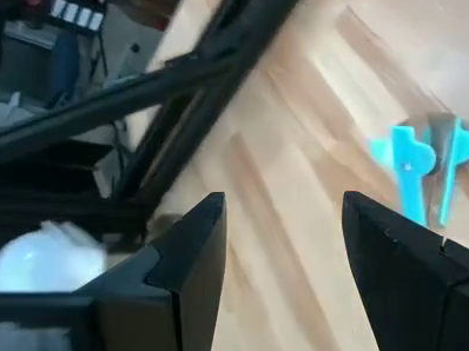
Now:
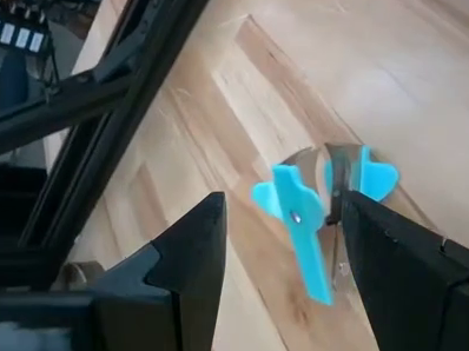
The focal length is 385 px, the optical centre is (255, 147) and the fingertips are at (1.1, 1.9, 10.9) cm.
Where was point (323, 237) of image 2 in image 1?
[425, 182]
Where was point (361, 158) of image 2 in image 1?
[454, 126]
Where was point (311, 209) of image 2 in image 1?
[423, 160]
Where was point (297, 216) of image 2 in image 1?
[408, 165]
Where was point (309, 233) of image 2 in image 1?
[415, 178]
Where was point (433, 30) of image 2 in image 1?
out of view
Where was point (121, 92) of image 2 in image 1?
[223, 70]
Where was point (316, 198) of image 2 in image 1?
[430, 151]
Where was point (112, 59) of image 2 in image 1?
[222, 41]
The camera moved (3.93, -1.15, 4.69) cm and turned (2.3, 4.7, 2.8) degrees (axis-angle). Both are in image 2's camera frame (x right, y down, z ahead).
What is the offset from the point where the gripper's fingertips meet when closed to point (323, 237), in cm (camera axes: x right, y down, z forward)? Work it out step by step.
Same point in image 1: (425, 182)
Lens distortion: small
Without the rotation = (425, 182) rotated by (-2.3, -4.7, -2.8) degrees = (391, 189)
Parallax in x = 391 - 323 = 68 px
Pixels from centre = 391 - 255 = 136 px
Depth = (focal length * move right - pixels from centre * move ahead) / parallax = (385 * 3.93 - 136 * 4.69) / 68 = (1513.05 - 637.84) / 68 = 875.21 / 68 = 12.9 cm
Right of the camera = (x - centre x) * depth / focal length = (323 - 255) * 12.9 / 385 = 2.3 cm
Down from the camera = (y - centre y) * depth / focal length = (237 - 147) * 12.9 / 385 = 3.0 cm
Offset = (right, down, depth) - fingertips = (2.3, 3.0, 12.9) - (1.1, 1.9, 10.9) = (1.2, 1.1, 2.0) cm
Is that point where the fingertips would close? maybe
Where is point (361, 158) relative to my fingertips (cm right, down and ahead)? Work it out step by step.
Same point in image 1: (454, 126)
Lens distortion: small
Without the rotation = (454, 126) rotated by (-2.3, -4.7, -2.8) degrees = (414, 133)
Parallax in x = 414 - 361 = 53 px
Pixels from centre = 414 - 255 = 159 px
Depth = (focal length * move right - pixels from centre * move ahead) / parallax = (385 * 3.93 - 159 * 4.69) / 53 = (1513.05 - 745.71) / 53 = 767.34 / 53 = 14.5 cm
Right of the camera = (x - centre x) * depth / focal length = (361 - 255) * 14.5 / 385 = 4.0 cm
Down from the camera = (y - centre y) * depth / focal length = (158 - 147) * 14.5 / 385 = 0.4 cm
Offset = (right, down, depth) - fingertips = (4.0, 0.4, 14.5) - (1.1, 1.9, 10.9) = (2.9, -1.5, 3.6) cm
Is that point where the fingertips would close? no
